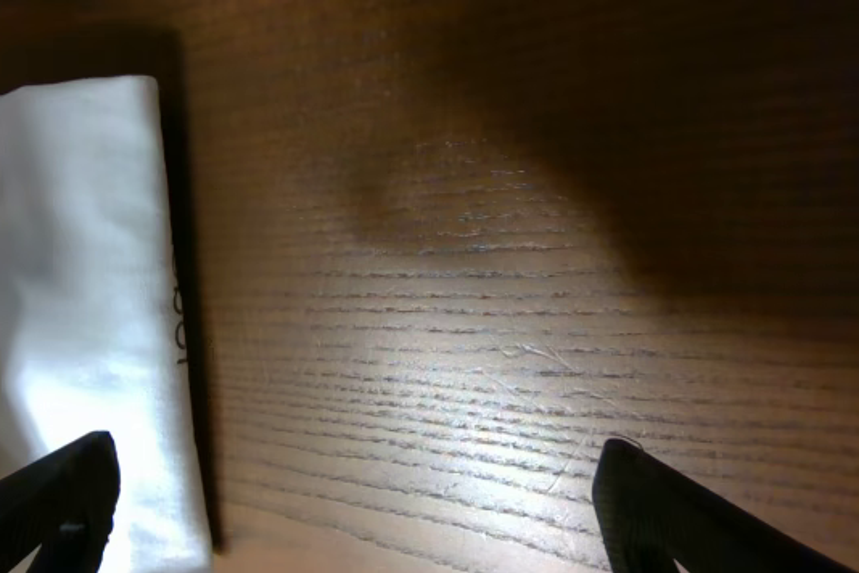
quick check: the cloth at (13,353) left or right of the tool tip

The cloth at (13,353)? left.

What's the remaining forward stroke to the cloth at (13,353)?

Estimated 0.091 m.

